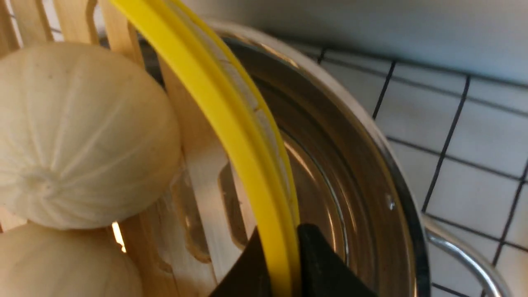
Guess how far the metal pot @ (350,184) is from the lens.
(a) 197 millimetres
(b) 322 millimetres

a

